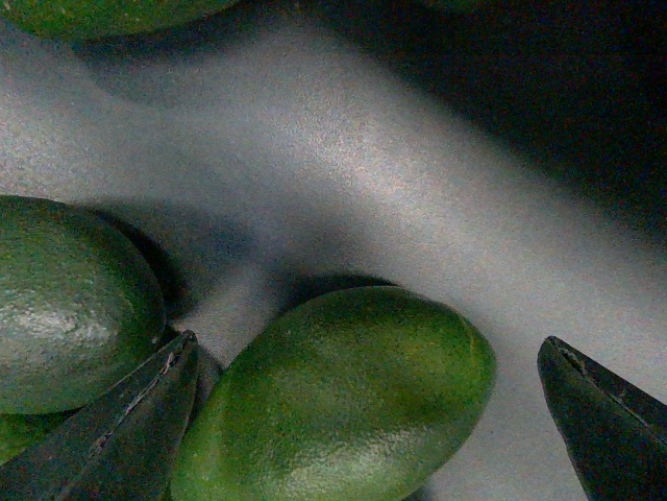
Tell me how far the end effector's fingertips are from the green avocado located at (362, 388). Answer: 0.9cm
